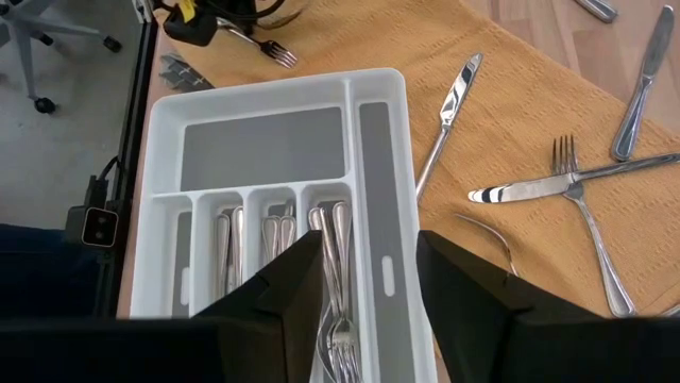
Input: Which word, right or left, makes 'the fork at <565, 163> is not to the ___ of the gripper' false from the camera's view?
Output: Right.
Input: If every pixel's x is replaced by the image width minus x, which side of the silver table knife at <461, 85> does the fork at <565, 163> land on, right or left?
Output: Left.
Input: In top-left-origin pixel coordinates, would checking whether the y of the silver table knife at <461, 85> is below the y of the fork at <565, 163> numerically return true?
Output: Yes.
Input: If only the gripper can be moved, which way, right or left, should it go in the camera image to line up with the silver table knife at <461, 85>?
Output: Right.
